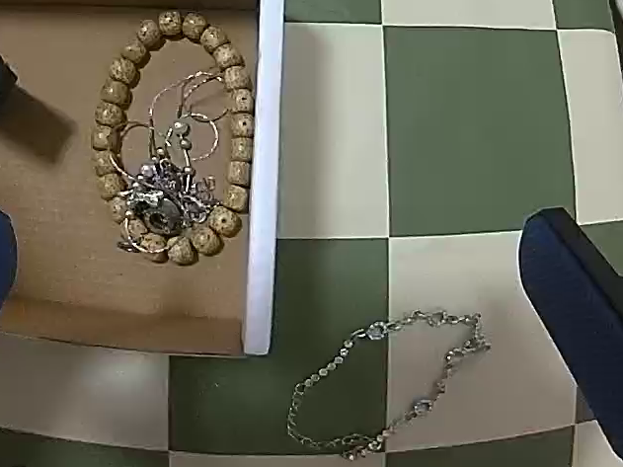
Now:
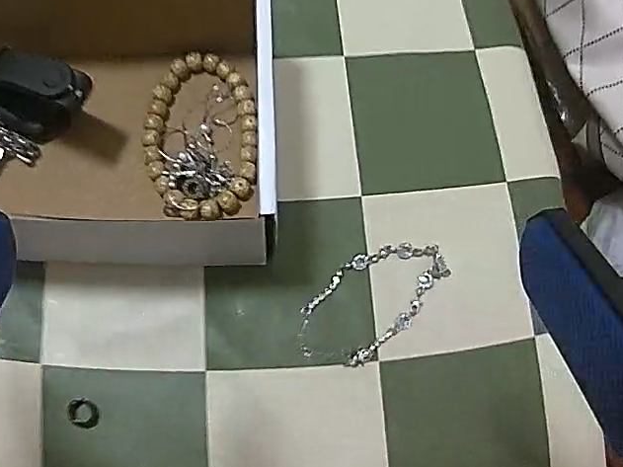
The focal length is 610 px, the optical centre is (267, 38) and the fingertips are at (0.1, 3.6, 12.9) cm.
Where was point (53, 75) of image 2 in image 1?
out of view
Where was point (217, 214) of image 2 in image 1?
[190, 257]
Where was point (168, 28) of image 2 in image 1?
out of view
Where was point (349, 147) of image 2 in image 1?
[378, 162]
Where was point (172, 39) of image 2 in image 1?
out of view
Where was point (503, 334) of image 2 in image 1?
[538, 421]
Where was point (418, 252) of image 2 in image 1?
[453, 320]
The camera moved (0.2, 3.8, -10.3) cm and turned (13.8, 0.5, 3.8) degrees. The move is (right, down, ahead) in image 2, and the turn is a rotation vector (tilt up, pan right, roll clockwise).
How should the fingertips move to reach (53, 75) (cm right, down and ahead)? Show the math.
Match in image 1: out of view, so can't triangulate
Depth by eye ~ 26.2 cm
Right of the camera ~ -9.6 cm
Down from the camera ~ 1.6 cm
From the fingertips = (right, down, depth) - fingertips = (-9.6, 1.6, 26.2) - (0.1, 3.6, 12.9) = (-9.7, -2.0, 13.3) cm
If I closed now, would that point be between the fingertips? no
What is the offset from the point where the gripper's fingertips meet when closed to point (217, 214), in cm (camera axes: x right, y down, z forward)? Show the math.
Match in image 1: (190, 257)
Lens distortion: small
With the camera's turn undone = (190, 257) rotated by (-13.8, -0.5, -3.8) degrees = (196, 449)
Disparity in y = 449 - 214 = 235 px
Pixels from centre = 449 - 38 = 411 px
Depth = (focal length * move down - pixels from centre * move ahead) / disparity = (610 * 3.8 - 411 * (-10.3)) / 235 = (2318 - (-4233.3)) / 235 = 6551.3 / 235 = 27.9 cm
Right of the camera ~ -2.3 cm
Down from the camera ~ 8.3 cm
From the fingertips = (right, down, depth) - fingertips = (-2.3, 8.3, 27.9) - (0.1, 3.6, 12.9) = (-2.4, 4.7, 15.0) cm
If I closed now, would that point be between the fingertips? no
